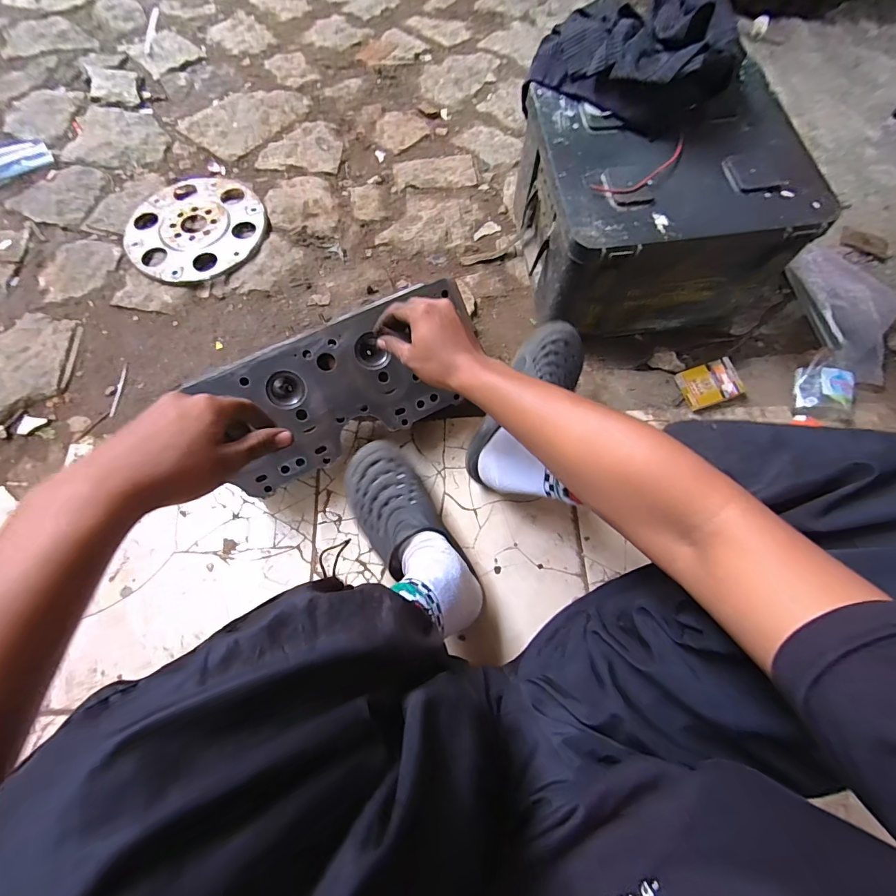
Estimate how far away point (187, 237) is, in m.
0.805
